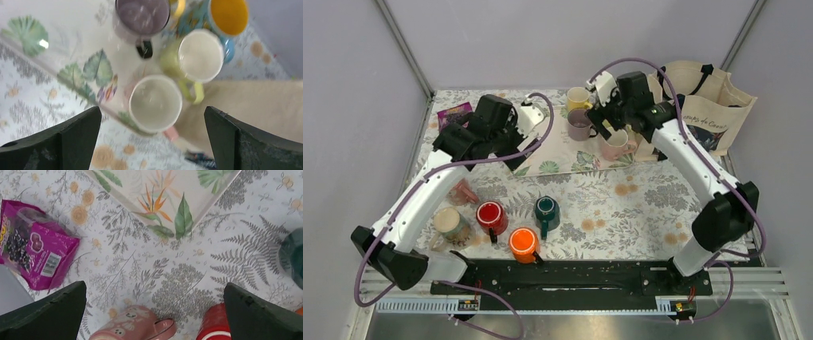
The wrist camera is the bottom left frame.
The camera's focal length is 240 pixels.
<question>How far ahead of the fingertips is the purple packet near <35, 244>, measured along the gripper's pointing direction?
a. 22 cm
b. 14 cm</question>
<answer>a.</answer>
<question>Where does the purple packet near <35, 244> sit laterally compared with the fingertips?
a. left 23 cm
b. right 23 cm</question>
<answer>a.</answer>
